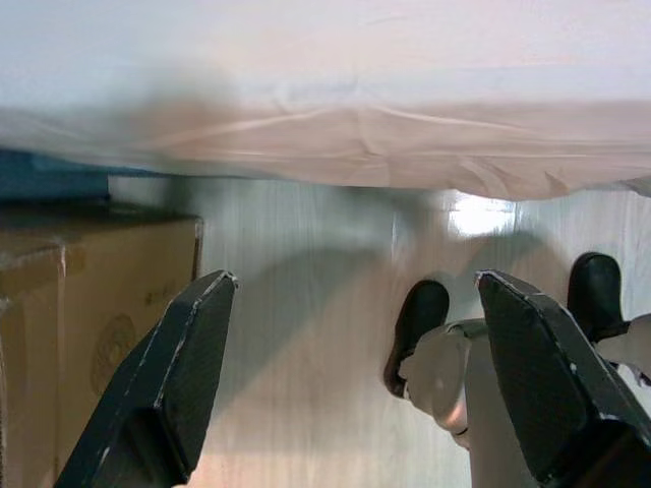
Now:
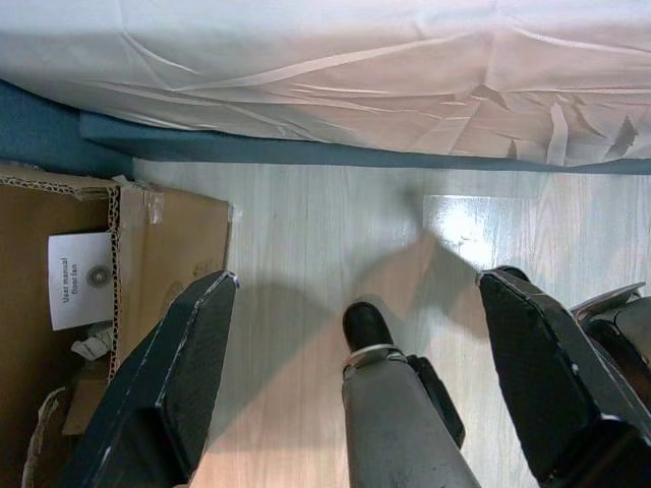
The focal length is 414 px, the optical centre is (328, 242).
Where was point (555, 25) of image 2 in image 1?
[417, 105]
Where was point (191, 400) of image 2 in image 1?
on the gripper
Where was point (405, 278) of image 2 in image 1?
[374, 293]
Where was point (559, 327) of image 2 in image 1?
on the gripper
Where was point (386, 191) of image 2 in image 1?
[354, 205]
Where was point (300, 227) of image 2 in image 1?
[269, 241]
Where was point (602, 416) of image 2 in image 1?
on the gripper
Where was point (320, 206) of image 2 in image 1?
[289, 221]
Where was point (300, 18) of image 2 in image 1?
[165, 94]
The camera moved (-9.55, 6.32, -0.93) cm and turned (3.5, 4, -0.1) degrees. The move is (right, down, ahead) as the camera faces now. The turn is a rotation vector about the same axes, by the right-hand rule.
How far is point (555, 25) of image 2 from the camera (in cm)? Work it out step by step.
In image 1: (417, 105)
Lens distortion: small
With the camera's turn undone = (417, 105) rotated by (-3.5, -4, 0.1) degrees = (386, 134)
Disparity in x = 386 - 555 = -169 px
Pixels from centre = 386 - 328 = 58 px
Depth = (focal length * move right - pixels from centre * move ahead) / disparity = (414 * (-9.55) - 58 * (-0.93)) / (-169) = (-3953.7 - (-53.94)) / (-169) = -3899.76 / (-169) = 23.1 cm
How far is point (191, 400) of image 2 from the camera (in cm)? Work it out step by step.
In image 1: it moves with the camera, so can't triangulate
Depth ~ 7.7 cm
